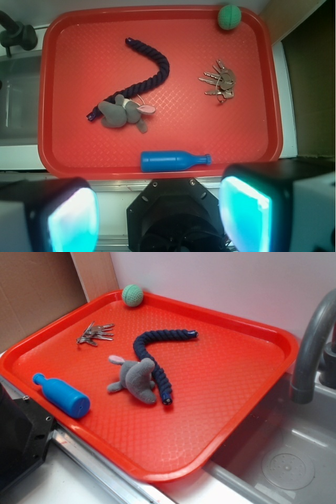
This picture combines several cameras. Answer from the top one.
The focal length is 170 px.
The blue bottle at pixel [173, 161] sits 0.269 m from the camera.
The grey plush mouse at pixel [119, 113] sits 0.277 m from the camera.
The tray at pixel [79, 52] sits 0.306 m from the camera.
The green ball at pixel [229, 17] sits 0.286 m from the camera.
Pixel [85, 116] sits 0.296 m from the camera.
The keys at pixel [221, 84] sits 0.303 m from the camera.
